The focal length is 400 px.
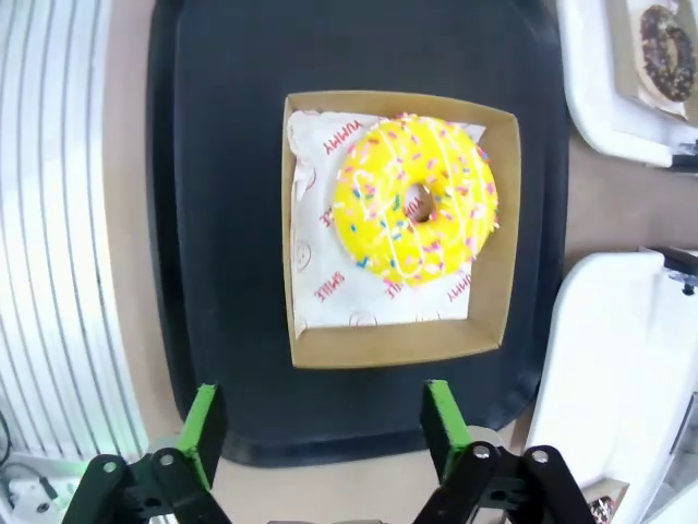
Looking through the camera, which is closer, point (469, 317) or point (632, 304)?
point (469, 317)

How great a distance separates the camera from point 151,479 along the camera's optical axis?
0.082 m

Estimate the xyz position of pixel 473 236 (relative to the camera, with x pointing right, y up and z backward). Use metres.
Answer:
(0.068, 0.018, -0.208)

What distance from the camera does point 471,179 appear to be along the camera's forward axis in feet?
0.663

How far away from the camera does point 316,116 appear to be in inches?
8.32

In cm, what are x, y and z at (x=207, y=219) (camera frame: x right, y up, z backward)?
(-8.2, 2.9, -21.8)

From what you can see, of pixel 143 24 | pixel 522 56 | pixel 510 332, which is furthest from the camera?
pixel 510 332

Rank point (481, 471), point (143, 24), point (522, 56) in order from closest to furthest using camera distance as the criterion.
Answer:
point (481, 471), point (143, 24), point (522, 56)

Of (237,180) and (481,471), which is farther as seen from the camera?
(237,180)

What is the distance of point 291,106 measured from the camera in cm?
20.1

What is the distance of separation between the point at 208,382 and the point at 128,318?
6.7 cm

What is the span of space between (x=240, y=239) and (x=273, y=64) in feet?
0.344

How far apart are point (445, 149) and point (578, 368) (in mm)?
224

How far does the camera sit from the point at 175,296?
0.220 meters

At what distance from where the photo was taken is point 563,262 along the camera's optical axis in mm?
257

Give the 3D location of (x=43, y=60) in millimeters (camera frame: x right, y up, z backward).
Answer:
(-280, 192, -242)

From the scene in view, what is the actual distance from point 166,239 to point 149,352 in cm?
7.4

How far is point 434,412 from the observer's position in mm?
120

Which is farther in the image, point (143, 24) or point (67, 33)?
point (67, 33)

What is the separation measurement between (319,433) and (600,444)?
303 millimetres

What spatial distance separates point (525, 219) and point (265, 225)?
174 mm

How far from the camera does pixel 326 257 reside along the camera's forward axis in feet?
0.766

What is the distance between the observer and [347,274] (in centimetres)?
23.8
